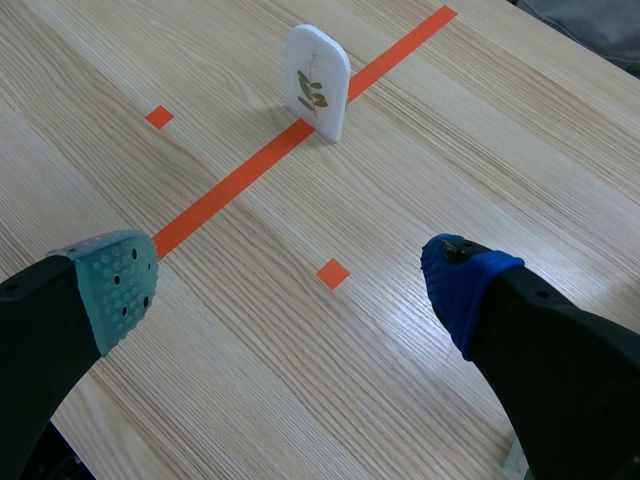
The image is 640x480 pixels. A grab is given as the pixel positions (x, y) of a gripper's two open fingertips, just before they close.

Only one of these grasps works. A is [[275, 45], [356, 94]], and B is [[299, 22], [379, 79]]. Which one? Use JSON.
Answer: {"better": "A", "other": "misses"}

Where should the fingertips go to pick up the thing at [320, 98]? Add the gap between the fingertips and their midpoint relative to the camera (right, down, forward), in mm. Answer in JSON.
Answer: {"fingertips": [[277, 41], [357, 97]], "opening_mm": 85, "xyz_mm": [-8, -134, 309]}

